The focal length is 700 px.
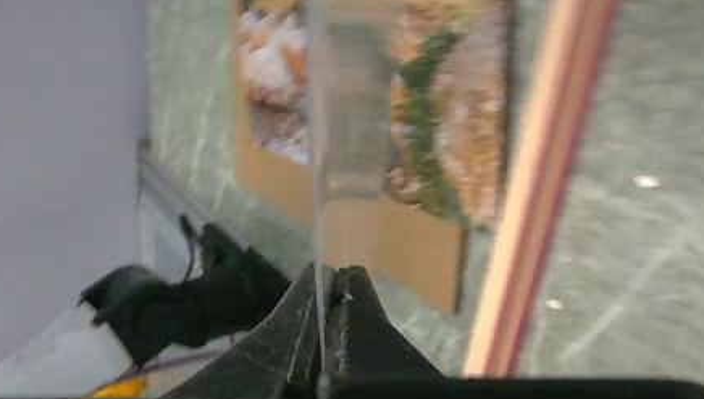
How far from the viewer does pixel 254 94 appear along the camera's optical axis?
2.021 ft

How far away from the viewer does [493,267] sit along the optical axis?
39.9 cm

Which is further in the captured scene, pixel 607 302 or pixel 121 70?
pixel 121 70

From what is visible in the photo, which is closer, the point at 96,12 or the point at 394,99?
the point at 394,99

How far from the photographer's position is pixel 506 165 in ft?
1.315

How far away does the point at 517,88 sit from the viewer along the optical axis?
0.385 metres

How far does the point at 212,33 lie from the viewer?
66.8 cm

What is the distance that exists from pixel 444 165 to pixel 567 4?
14.0 centimetres

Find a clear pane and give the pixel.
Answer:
(322, 126)

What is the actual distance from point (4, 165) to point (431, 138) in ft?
1.851

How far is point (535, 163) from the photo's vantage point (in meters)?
0.360

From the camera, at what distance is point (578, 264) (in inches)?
14.70

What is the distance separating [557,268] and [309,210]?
0.823 ft

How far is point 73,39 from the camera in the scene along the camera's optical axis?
0.780 metres

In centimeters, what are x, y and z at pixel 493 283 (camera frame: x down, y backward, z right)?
(4.8, -40.1, 8.1)

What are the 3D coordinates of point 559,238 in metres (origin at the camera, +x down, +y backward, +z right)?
(0.021, -0.381, 0.113)

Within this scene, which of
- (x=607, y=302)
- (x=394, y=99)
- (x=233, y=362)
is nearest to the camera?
(x=233, y=362)

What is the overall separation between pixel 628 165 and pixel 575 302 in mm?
85
